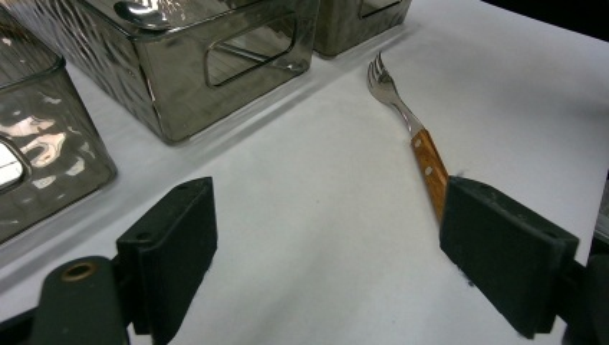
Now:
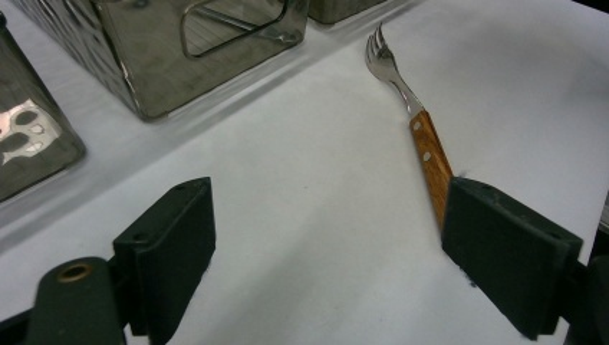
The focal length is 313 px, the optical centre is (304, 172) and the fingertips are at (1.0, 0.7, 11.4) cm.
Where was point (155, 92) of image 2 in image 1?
[179, 118]
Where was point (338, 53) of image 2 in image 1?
[342, 79]
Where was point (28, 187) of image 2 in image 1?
[67, 206]
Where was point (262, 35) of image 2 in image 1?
[273, 65]
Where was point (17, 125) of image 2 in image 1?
[62, 151]
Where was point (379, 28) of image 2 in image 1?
[379, 55]
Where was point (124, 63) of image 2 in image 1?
[153, 93]
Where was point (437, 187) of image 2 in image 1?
[439, 198]
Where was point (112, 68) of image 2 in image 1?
[143, 97]
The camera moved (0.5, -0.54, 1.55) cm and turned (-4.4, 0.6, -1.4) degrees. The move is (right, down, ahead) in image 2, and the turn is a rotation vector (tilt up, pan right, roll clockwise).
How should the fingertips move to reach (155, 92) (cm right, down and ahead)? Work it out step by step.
Same point in image 1: (179, 118)
Lens distortion: small
Corrected for the turn = (179, 118) rotated by (4.4, -0.6, 1.4) degrees = (175, 89)
Parallax in x = 175 − 155 = 20 px
Pixels from centre = 175 − 304 = -129 px
Depth = (focal length × move right − pixels from centre × move ahead) / parallax = (313 × 0.5 − (-129) × 1.55) / 20 = (156.5 − (-199.95)) / 20 = 356.45 / 20 = 17.8 cm
Right of the camera = (x − centre x) × depth / focal length = (155 − 304) × 17.8 / 313 = -8.5 cm
Down from the camera = (y − centre y) × depth / focal length = (92 − 172) × 17.8 / 313 = -4.5 cm
From the fingertips = (right, down, depth) − fingertips = (-8.5, -4.5, 17.8) − (1.0, 0.7, 11.4) = (-9.5, -5.2, 6.4) cm
Between the fingers? no
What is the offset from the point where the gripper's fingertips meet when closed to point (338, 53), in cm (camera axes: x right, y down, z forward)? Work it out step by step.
Same point in image 1: (342, 79)
Lens distortion: small
Corrected for the turn = (342, 79) rotated by (4.4, -0.6, 1.4) degrees = (342, 53)
Parallax in x = 342 − 338 = 4 px, too small to triangulate
Depth ≈ 26.2 cm
Right of the camera = (x − centre x) × depth / focal length = (338 − 304) × 26.2 / 313 = 2.8 cm
Down from the camera = (y − centre y) × depth / focal length = (53 − 172) × 26.2 / 313 = -10.0 cm
From the fingertips = (right, down, depth) − fingertips = (2.8, -10.0, 26.2) − (1.0, 0.7, 11.4) = (1.8, -10.7, 14.8) cm
Between the fingers? no
